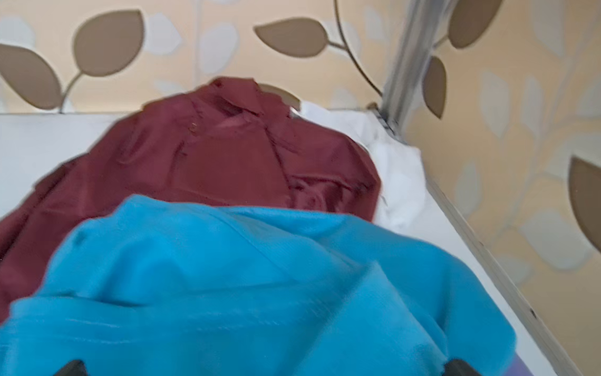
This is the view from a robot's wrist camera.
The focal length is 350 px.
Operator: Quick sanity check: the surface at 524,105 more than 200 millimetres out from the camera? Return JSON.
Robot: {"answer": true}
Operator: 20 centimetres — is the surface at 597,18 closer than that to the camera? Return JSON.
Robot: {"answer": false}
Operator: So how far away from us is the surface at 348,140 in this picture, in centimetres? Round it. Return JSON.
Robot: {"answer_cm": 32}
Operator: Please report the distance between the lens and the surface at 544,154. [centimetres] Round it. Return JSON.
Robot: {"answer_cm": 38}
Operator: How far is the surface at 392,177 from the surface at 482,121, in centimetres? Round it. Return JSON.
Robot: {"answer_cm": 16}
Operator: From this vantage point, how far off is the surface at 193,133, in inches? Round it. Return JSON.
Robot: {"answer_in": 15}
